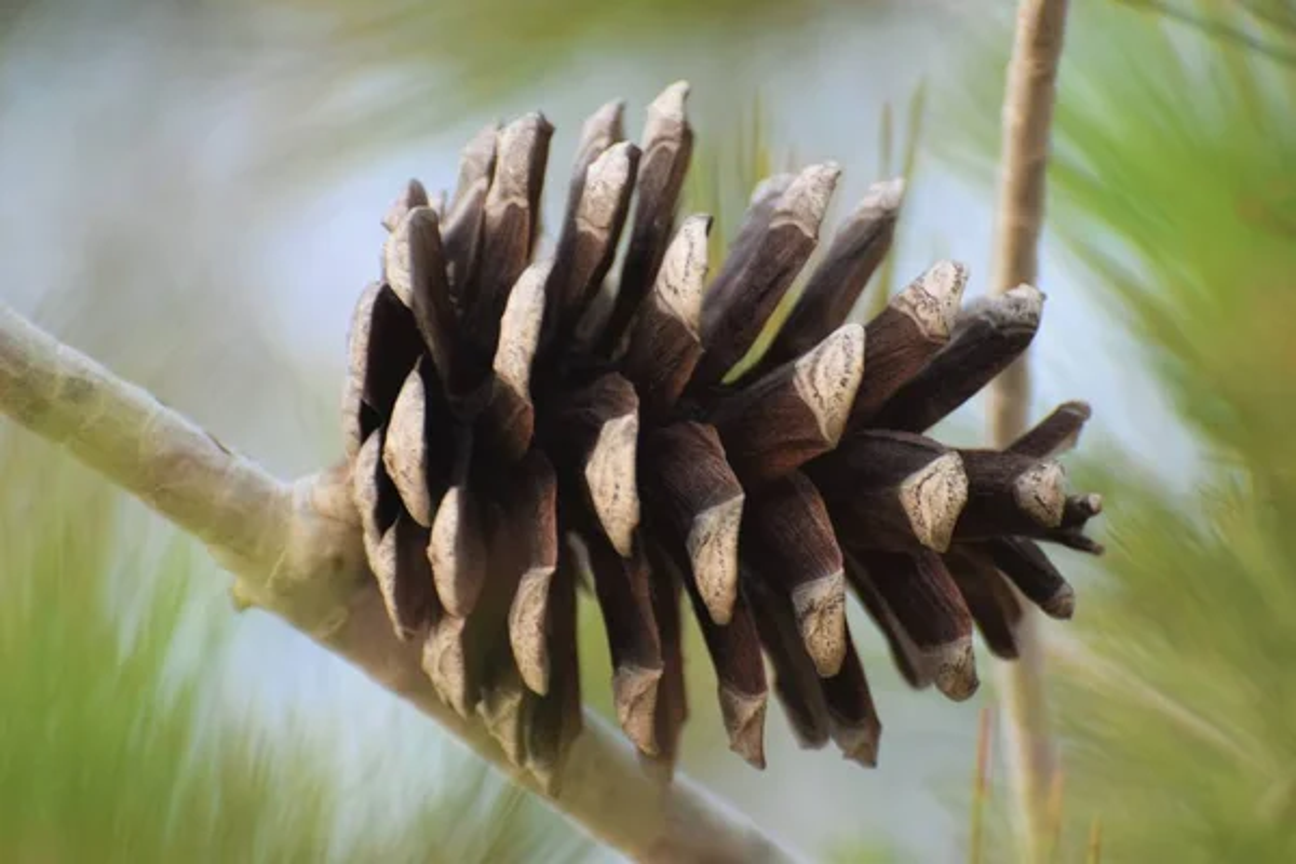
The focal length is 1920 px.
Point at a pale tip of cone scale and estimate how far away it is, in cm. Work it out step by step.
Location: (718, 556)
Edges: (718, 504), (718, 623)
Size in the image = 623 − 504 = 119 px
True size ≈ 1.1 cm
Depth = focal length × true size ÷ size in the image = 1920 × 1.1 ÷ 119 = 17.7 cm
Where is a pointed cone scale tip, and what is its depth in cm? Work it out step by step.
Location: (616, 482)
Edges: (616, 417), (621, 556)
Size in the image = √((621 − 616)² + (556 − 417)²) = 139 px
True size ≈ 1.3 cm
Depth = focal length × true size ÷ size in the image = 1920 × 1.3 ÷ 139 = 18.0 cm
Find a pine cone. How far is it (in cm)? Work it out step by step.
Location: (681, 448)
Edges: (351, 351), (1096, 551)
Size in the image = √((1096 − 351)² + (551 − 351)²) = 771 px
True size ≈ 7.6 cm
Depth = focal length × true size ÷ size in the image = 1920 × 7.6 ÷ 771 = 18.9 cm
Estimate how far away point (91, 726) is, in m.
0.204
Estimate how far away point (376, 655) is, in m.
0.195
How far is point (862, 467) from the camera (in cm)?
19.1
